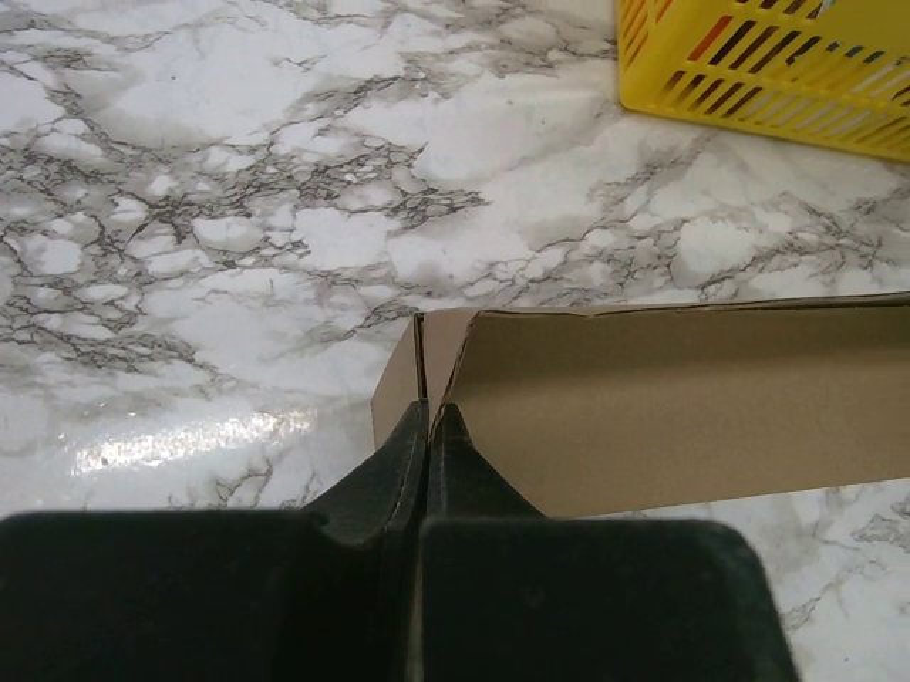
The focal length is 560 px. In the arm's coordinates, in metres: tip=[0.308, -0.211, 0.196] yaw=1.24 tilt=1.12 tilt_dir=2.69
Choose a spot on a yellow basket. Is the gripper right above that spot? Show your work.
Yellow basket: pixel (814, 71)
Going straight down, the gripper lands at: (375, 450)
Gap right in the picture ≈ 0.264 m
Gap up in the picture ≈ 0.235 m
Picture right, in the arm's axes = (cos(yaw), sin(yaw)) = (cos(1.24), sin(1.24)) = (0.325, 0.946)
Picture up, in the arm's axes = (-sin(yaw), cos(yaw)) = (-0.946, 0.325)
Move = gap right · picture right + gap up · picture up = 0.264 · (0.325, 0.946) + 0.235 · (-0.946, 0.325) = (-0.137, 0.326) m
New position = tip + move = (0.308, -0.211) + (-0.137, 0.326) = (0.171, 0.115) m
Length of the move = √((-0.137)² + 0.326²) = 0.354 m
Lined up (within 0.02 m)? 0.354 ≥ 0.02, so no
